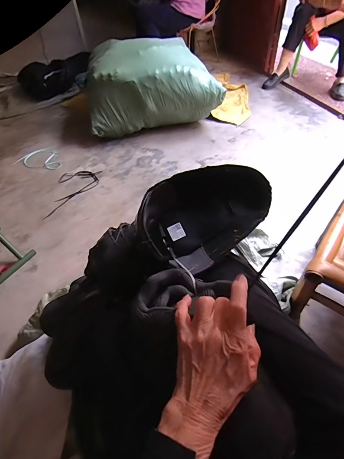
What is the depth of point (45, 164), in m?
1.53
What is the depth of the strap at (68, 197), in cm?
136.1
